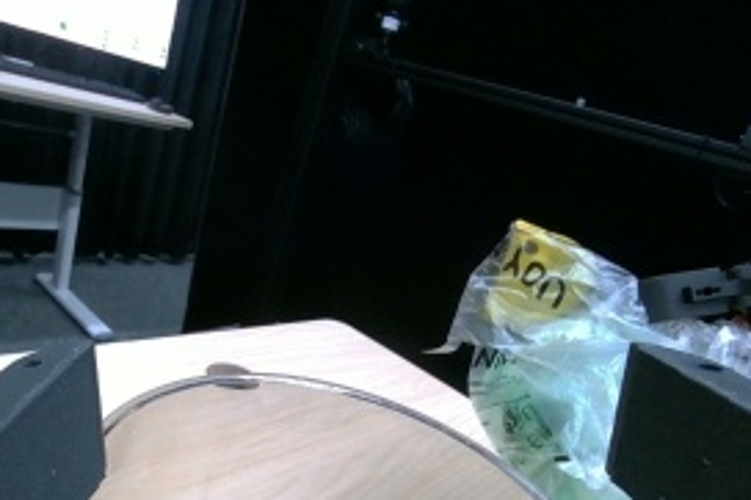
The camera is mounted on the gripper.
Edge to edge, the yellow tag spans 43 millimetres.
